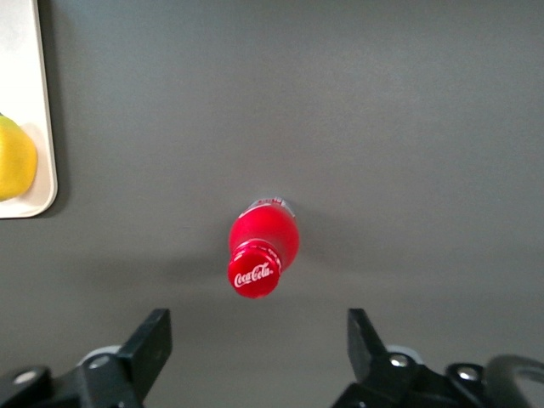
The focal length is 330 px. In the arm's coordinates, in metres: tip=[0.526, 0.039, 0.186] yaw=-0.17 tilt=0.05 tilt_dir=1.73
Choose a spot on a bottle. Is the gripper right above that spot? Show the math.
Bottle: pixel (263, 238)
Where the gripper would land: (257, 303)
Offset right in the picture: about 0.003 m
Offset up in the picture: about 0.030 m
Picture right, in the arm's axes = (cos(yaw), sin(yaw)) = (cos(-0.17), sin(-0.17)) = (0.986, -0.169)
Picture up, in the arm's axes = (-sin(yaw), cos(yaw)) = (0.169, 0.986)
Move = offset right * picture right + offset up * picture up = 0.003 * (0.986, -0.169) + 0.030 * (0.169, 0.986) = (0.008, 0.029) m
Goal = tip + move = (0.526, 0.039) + (0.008, 0.029) = (0.534, 0.068) m
Length of the move = sqrt(0.008^2 + 0.029^2) = 0.030 m
Lined up (within 0.02 m)? 0.030 >= 0.02, so no
